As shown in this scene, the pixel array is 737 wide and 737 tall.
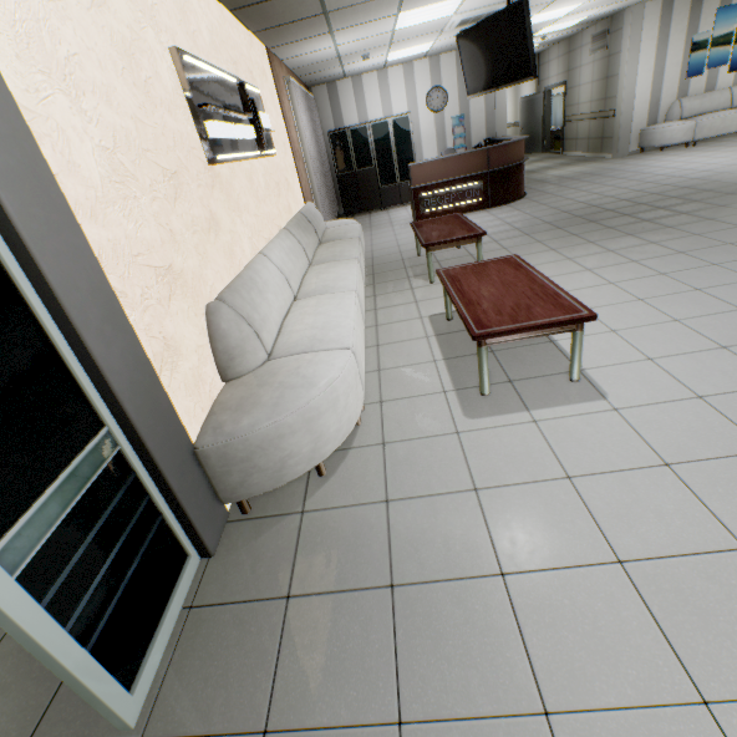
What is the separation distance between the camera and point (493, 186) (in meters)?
8.46

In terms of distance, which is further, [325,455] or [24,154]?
[325,455]

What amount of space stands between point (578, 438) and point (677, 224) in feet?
15.7

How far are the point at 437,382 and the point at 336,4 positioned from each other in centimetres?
491

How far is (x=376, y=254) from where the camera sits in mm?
7213

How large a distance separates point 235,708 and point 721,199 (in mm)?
8206

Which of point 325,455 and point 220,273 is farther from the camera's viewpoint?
point 220,273

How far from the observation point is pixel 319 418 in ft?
7.59

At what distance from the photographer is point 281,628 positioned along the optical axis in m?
1.78

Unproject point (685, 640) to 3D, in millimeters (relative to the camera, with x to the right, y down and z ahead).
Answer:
(1147, 988, 1489)

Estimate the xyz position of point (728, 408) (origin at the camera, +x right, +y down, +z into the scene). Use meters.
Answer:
(2.13, 0.24, 2.42)

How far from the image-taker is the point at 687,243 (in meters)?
4.80

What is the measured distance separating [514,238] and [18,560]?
6.74 meters

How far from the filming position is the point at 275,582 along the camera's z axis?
1.98m

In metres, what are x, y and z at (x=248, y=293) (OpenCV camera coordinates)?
(-0.88, -0.55, 2.88)

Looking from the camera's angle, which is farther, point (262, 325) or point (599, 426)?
point (262, 325)

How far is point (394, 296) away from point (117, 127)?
3560mm

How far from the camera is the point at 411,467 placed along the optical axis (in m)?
2.48

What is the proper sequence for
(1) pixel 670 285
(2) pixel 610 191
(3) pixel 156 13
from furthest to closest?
1. (2) pixel 610 191
2. (1) pixel 670 285
3. (3) pixel 156 13

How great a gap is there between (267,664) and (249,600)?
318 mm

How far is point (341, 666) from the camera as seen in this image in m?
1.60

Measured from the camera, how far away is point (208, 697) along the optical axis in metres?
1.59

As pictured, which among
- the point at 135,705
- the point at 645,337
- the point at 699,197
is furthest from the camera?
the point at 699,197
